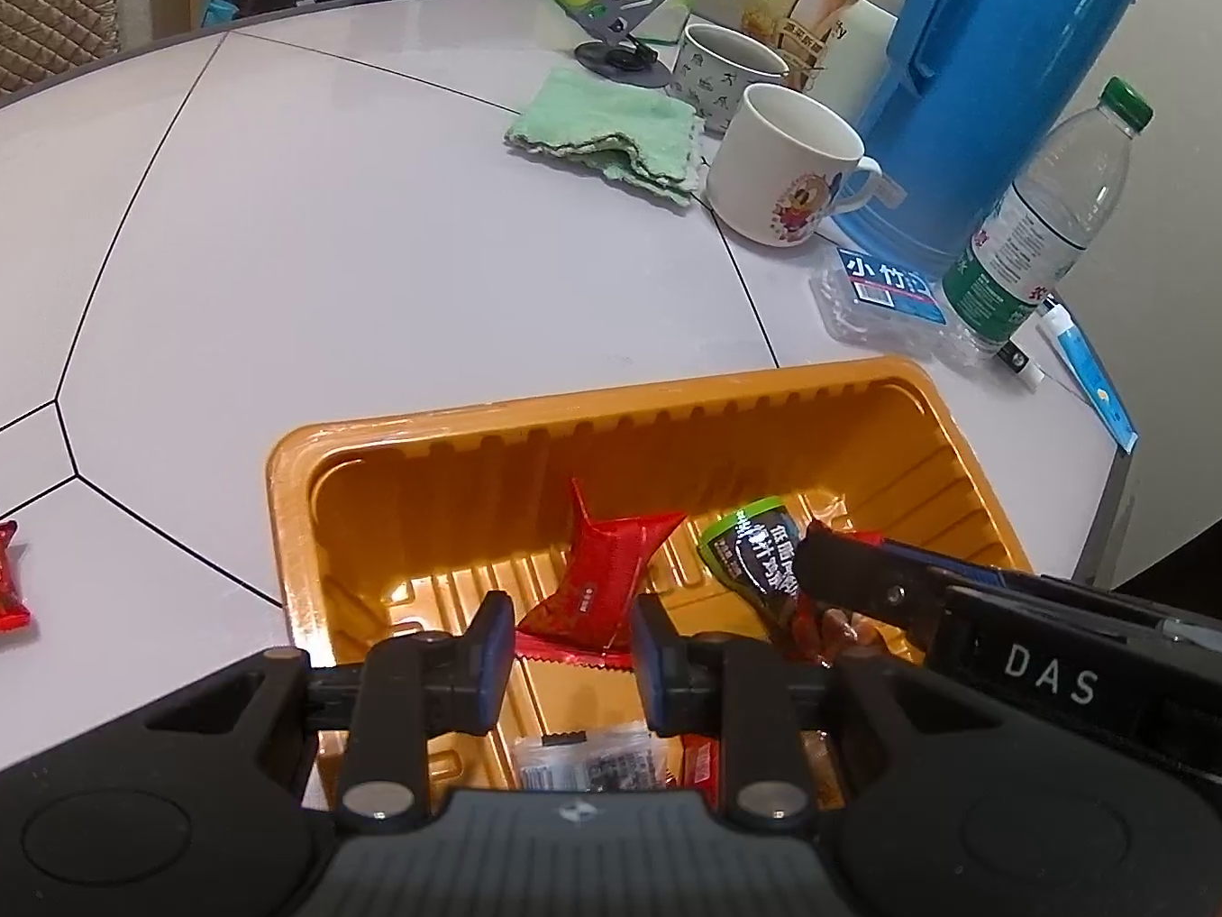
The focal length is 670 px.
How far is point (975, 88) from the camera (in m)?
0.335
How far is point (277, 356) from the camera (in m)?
0.279
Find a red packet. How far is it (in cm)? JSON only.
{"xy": [604, 577], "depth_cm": 21.9}
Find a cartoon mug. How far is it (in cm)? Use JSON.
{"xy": [784, 171], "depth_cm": 35.8}
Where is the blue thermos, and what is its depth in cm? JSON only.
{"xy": [1000, 54], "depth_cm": 30.9}
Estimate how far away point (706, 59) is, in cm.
43.4
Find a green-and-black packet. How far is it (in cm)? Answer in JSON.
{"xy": [752, 550], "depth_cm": 26.5}
